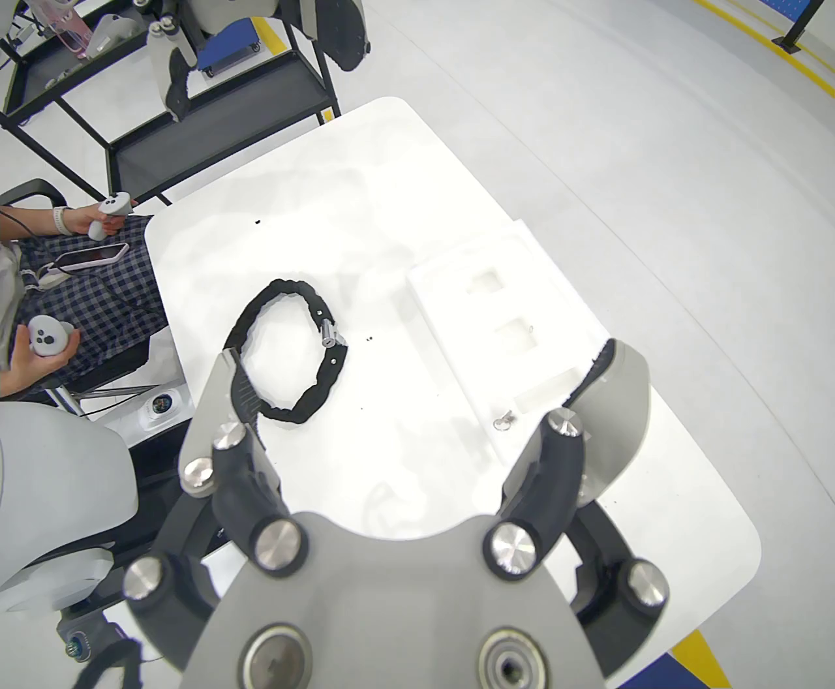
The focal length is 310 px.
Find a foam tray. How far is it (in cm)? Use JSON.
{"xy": [444, 306], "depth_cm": 45.1}
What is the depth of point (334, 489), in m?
0.426
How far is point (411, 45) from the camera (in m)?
1.679
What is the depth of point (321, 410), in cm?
46.0
